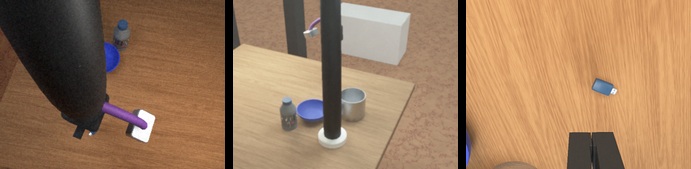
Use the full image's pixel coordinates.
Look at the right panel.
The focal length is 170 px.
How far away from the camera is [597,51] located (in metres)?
0.192

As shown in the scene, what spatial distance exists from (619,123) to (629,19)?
5.12 inches

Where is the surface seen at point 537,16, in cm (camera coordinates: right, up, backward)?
(-4.3, 7.1, -17.8)

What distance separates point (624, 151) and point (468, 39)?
24.4 centimetres

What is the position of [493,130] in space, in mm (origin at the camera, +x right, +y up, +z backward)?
(-115, -61, -235)

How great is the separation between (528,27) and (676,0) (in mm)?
155

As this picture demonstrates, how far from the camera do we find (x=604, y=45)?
0.190 metres

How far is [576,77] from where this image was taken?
20.5cm

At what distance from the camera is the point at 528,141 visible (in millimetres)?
242

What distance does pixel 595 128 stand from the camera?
0.234m

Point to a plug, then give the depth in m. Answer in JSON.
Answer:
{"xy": [603, 87], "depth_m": 0.201}

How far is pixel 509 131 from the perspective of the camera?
236 mm

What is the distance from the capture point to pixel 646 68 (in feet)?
0.657

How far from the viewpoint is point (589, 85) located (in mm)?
209
